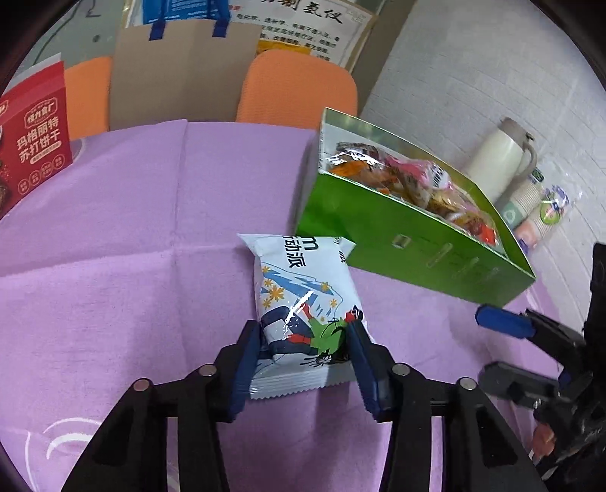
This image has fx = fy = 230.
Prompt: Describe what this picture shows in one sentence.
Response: A black gripper reaches around a small white snack packet on a table with a purple cover, with a green box of wrapped snacks, a red box and orange chairs nearby.

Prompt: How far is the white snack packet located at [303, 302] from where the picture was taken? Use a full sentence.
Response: Measured from the camera, the white snack packet located at [303, 302] is 11.1 cm away.

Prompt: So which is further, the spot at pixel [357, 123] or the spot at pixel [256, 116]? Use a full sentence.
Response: Comparing the spot at pixel [357, 123] with the spot at pixel [256, 116], the object at greater depth is the spot at pixel [256, 116].

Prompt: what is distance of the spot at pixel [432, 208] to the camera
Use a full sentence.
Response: Relative to the camera, the spot at pixel [432, 208] sits at a depth of 18.2 cm.

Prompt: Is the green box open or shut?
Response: The green box is open at the top.

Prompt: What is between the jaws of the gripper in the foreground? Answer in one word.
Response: Packet

